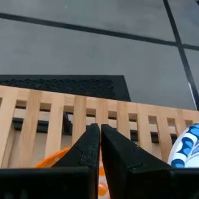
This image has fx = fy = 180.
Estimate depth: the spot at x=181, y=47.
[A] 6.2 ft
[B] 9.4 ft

A

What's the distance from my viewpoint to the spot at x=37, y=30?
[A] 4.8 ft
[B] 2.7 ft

A

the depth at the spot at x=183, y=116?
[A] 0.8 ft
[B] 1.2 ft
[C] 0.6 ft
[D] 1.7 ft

A

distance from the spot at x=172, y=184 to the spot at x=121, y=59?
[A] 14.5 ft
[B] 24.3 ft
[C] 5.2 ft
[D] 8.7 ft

C

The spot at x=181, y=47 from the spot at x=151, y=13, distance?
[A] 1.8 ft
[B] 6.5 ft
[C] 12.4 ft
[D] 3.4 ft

A

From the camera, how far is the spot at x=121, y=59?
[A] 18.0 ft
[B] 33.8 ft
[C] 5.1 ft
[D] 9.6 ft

C

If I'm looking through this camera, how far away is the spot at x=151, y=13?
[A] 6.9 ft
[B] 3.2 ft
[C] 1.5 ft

A

